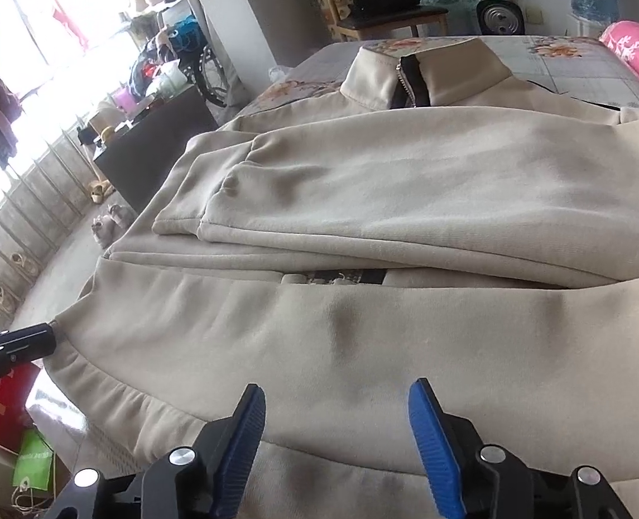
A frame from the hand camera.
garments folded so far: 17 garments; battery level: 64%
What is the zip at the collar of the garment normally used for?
It is used to fasten the garment closed or open it up.
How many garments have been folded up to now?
17 garments
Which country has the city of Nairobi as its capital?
Nairobi is the capital of Kenya.
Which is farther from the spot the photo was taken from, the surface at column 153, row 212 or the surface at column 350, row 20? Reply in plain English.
Of the surface at column 153, row 212 and the surface at column 350, row 20, the more distant from the viewpoint is the surface at column 350, row 20.
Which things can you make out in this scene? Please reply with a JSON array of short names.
["beige jacket", "gripper fingers", "table with a floral cover", "metal railing", "shoes", "green bag", "wooden chair", "bicycle wheel"]
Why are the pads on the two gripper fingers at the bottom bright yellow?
They're blue, not yellow.
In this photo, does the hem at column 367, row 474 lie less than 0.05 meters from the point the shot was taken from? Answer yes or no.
no
